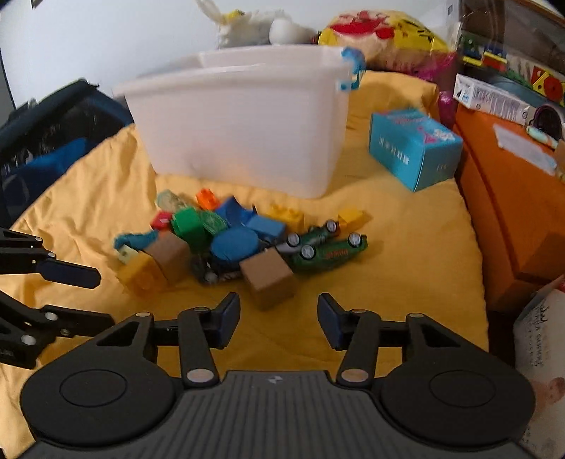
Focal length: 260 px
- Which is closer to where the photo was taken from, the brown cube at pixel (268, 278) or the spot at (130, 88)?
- the brown cube at pixel (268, 278)
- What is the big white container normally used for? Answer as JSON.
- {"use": "holding or storing things"}
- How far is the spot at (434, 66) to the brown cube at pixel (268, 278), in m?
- 0.421 m
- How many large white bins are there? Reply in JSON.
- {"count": 1}
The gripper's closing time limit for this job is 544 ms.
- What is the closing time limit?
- 544 ms
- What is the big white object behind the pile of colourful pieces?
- It is a white plastic bin.
